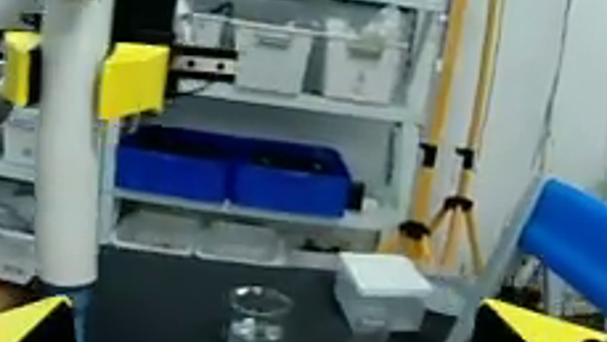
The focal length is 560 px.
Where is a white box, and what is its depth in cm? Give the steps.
Position in the image: (271, 49)
Opposite edges: (267, 92), (274, 26)
Size in the image = sqrt((274 - 267)^2 + (92 - 26)^2) = 66 px
Real size ≈ 22.9 cm
Depth = focal length * real size / size in the image = 560 * 22.9 / 66 = 194.3 cm
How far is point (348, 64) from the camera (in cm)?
194.0
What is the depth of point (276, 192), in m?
1.954
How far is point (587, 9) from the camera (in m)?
2.567
